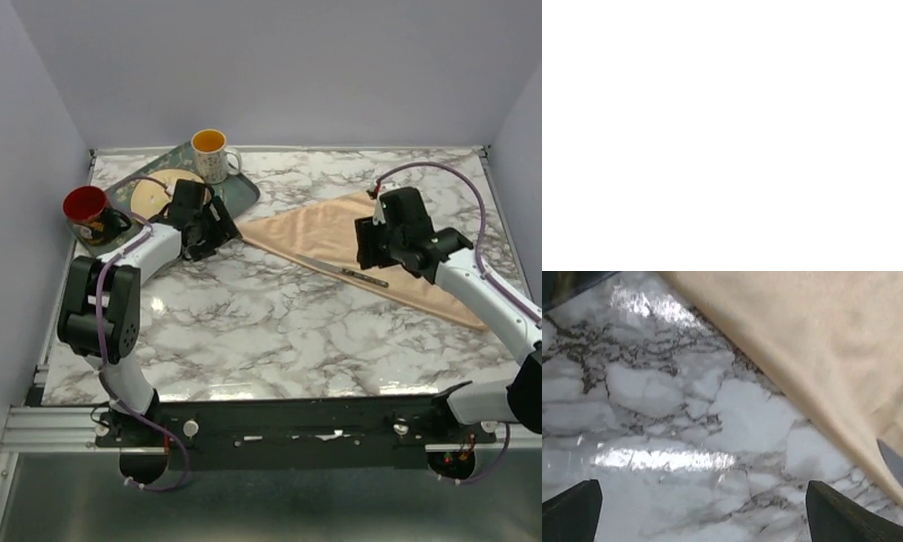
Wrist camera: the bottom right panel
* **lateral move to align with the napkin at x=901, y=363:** right: 13.0 cm
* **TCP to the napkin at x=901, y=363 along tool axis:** 13.2 cm
